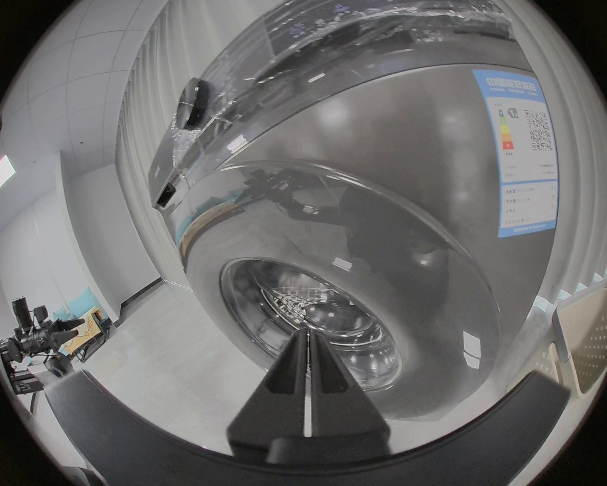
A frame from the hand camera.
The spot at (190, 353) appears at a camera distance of 32.3 inches.
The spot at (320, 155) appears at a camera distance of 4.3 inches.
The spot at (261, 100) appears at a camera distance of 4.0 inches.
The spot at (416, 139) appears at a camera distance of 3.0 inches.
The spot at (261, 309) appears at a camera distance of 13.5 inches.
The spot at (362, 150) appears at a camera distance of 3.7 inches.
